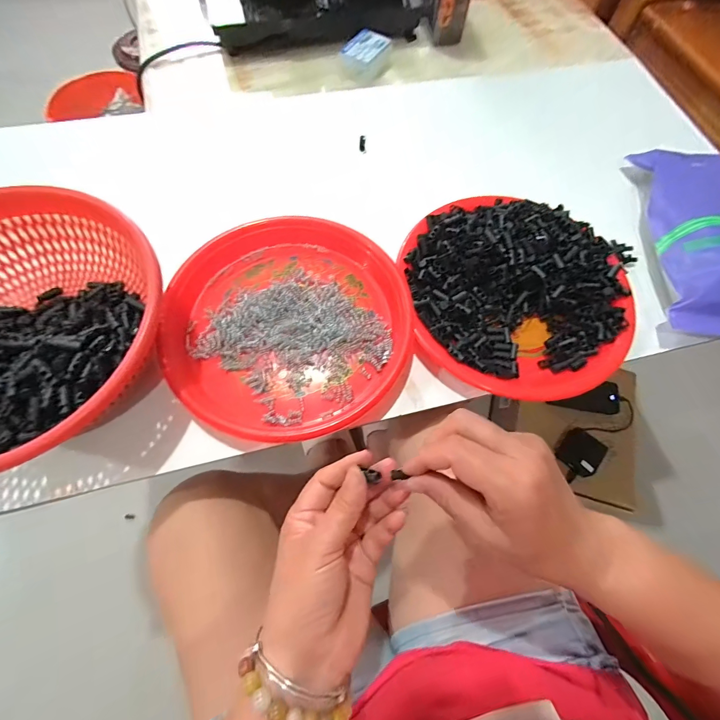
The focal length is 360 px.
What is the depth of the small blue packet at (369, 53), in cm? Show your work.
Opposite edges: (343, 46), (387, 63)
Real span ~ 7.9 cm
Span in pixels = sqrt((387 - 343)**2 + (63 - 46)**2) = 47 px
Distance = focal length * real span / span in pixels = 360 * 7.9 / 47 = 60.5 cm
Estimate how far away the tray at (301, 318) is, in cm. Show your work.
Opposite edges: (158, 332), (413, 332)
Real span ~ 27.0 cm
Span in pixels = 413 - 158 = 255 px
Distance = focal length * real span / span in pixels = 360 * 27.0 / 255 = 38.1 cm
